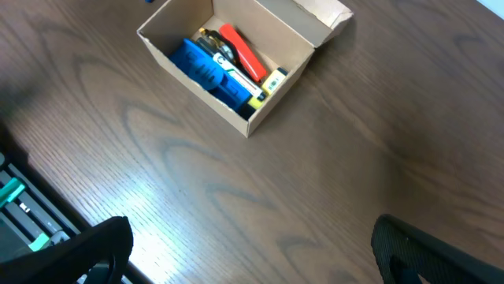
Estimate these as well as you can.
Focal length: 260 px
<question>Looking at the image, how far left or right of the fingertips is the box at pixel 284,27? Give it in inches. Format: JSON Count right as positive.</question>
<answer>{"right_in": 1.7}</answer>
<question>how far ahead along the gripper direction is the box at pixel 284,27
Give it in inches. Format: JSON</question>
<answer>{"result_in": 11.8}</answer>
